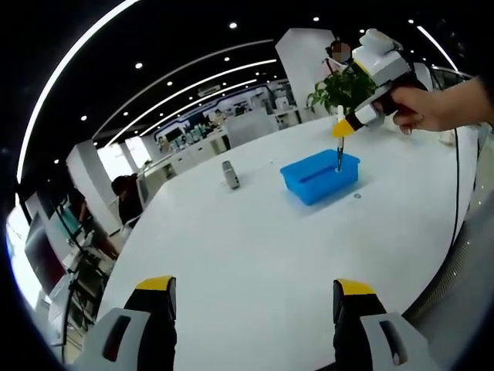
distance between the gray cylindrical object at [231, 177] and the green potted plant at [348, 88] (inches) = 22.6
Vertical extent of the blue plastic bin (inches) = 2.1
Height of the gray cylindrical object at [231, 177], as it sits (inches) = 2.7
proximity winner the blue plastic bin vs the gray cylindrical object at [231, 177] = blue plastic bin
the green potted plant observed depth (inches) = 17.7
